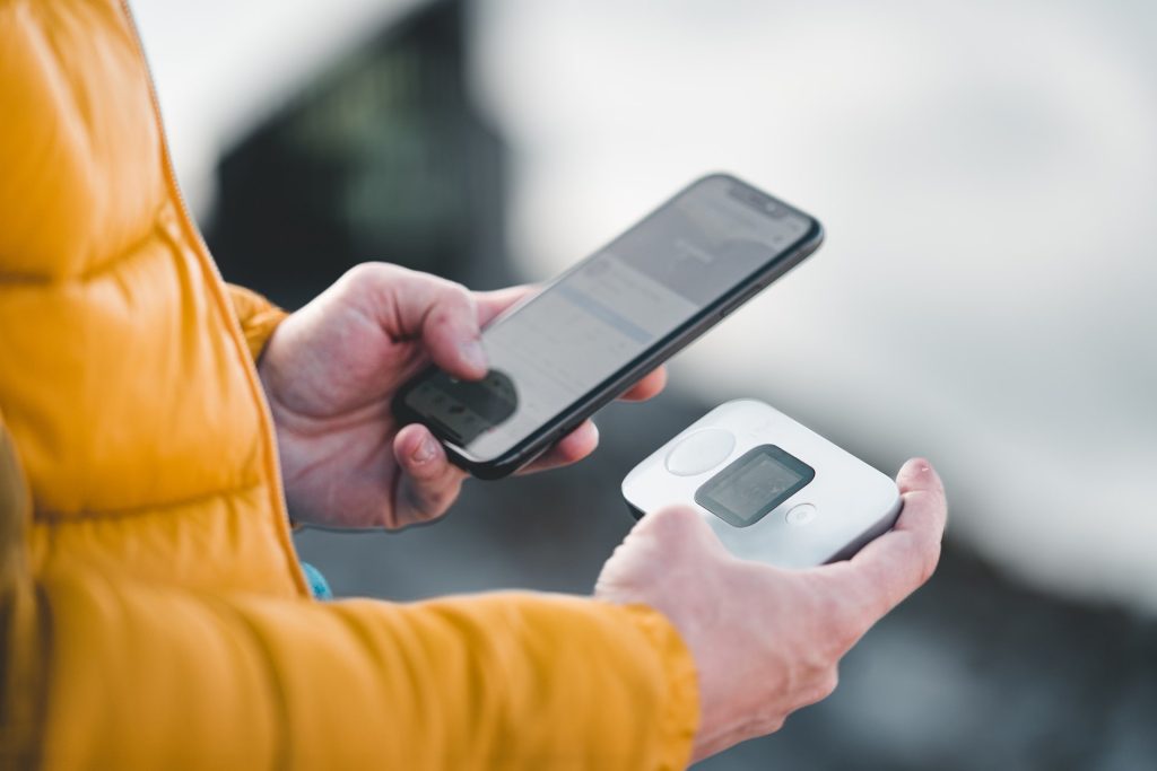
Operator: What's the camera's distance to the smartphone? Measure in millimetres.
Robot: 555
